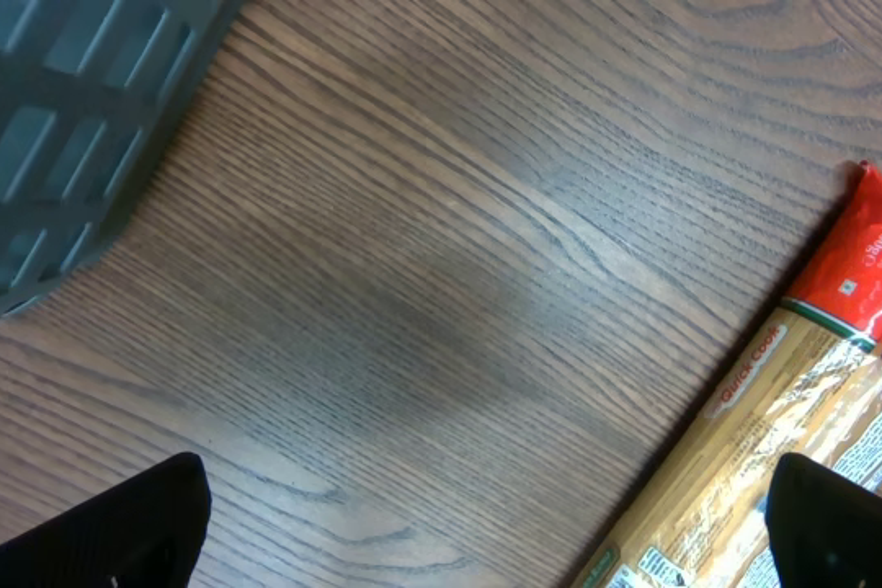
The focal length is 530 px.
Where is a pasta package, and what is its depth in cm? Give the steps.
Pixel: (879, 329)
Endpoints: (726, 377), (879, 483)
Span in pixels = √((879 − 726)² + (483 − 377)²) = 186 px
Actual span ≈ 8.0 cm
Depth = focal length × actual span / span in pixels = 530 × 8.0 / 186 = 22.8 cm
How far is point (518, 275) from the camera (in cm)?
23.3
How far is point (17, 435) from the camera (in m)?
0.231
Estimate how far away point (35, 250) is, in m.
0.181
